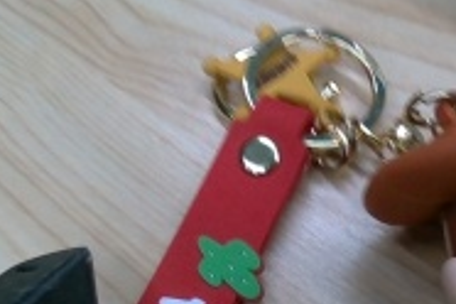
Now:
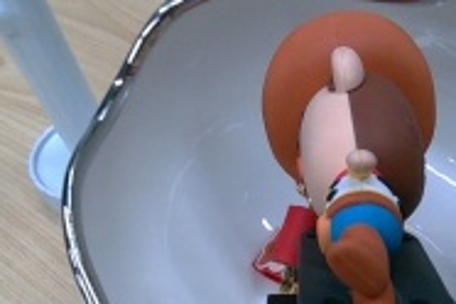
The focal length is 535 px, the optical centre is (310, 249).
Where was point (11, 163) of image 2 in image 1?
out of view
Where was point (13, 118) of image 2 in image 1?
out of view
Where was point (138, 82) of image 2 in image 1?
out of view
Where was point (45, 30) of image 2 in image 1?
out of view
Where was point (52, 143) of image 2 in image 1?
out of view
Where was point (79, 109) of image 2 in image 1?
out of view
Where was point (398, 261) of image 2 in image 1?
on the gripper
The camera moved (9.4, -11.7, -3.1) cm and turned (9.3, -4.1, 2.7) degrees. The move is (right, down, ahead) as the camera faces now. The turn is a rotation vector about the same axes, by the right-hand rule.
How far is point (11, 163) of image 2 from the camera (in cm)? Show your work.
Same point in image 1: out of view, so can't triangulate
Depth ≈ 25.3 cm
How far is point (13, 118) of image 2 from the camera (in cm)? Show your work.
Same point in image 1: out of view, so can't triangulate
Depth ≈ 27.0 cm
